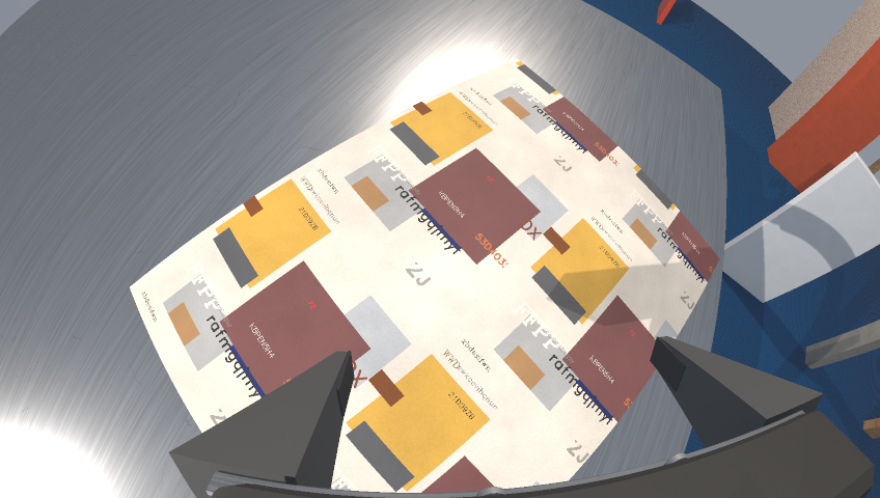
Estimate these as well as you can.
The forward offset of the sheet of paper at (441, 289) from the gripper's fingertips along the gripper's axis is 69 mm.
From the hand's current position, the sheet of paper is to the left.
In this image, the spot at (297, 315) sits on the gripper's left.
Measured against the claw, the spot at (285, 42) lies left.
